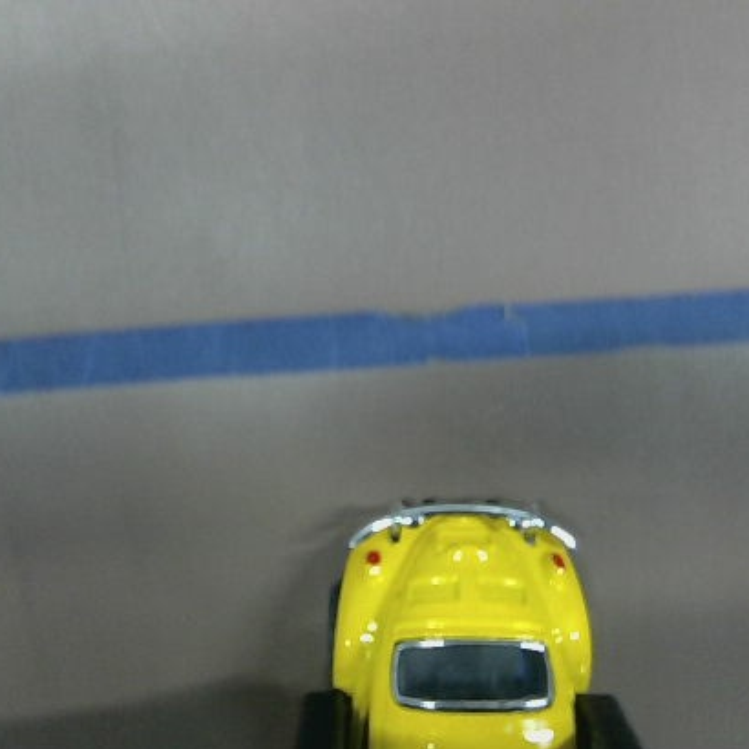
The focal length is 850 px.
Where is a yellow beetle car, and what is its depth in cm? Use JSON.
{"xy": [463, 625], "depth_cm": 14.0}
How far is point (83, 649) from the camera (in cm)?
16.8
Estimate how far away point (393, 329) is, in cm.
16.1
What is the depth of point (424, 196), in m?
0.16
